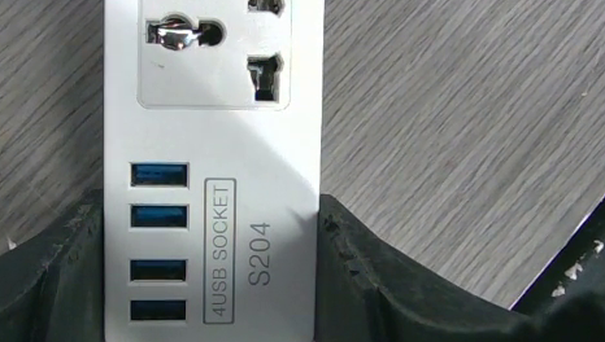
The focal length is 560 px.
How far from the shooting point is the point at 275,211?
12.7 centimetres

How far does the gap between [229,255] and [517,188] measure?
11.0cm

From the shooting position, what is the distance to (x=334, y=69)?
17.0cm

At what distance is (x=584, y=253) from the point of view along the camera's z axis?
0.205 metres

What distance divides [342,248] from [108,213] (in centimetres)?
5.1

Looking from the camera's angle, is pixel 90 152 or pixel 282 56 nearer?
pixel 282 56

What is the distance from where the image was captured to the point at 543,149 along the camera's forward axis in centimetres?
19.6

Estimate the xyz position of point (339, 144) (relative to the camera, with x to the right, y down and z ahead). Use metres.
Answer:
(0.010, -0.008, 0.172)

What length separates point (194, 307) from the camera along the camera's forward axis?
125mm

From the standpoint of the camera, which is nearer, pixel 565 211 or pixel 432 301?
pixel 432 301

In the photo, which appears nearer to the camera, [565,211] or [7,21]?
[7,21]

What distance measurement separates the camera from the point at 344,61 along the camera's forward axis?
0.170m

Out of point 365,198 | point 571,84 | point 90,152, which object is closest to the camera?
point 90,152

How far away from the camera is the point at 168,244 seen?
0.403 ft

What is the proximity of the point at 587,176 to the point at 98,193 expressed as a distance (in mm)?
160

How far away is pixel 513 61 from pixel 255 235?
112mm

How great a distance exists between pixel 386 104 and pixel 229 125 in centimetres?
6.8

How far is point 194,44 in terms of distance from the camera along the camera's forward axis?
0.393ft

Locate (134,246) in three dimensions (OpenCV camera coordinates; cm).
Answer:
(-3.7, 1.7, 12.1)

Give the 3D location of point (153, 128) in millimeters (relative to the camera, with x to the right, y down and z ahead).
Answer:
(-33, -9, 120)

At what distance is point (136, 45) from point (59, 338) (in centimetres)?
6.2

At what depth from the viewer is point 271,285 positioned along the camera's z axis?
0.128 meters

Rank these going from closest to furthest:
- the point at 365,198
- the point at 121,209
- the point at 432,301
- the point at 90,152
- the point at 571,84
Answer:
the point at 432,301, the point at 121,209, the point at 90,152, the point at 365,198, the point at 571,84
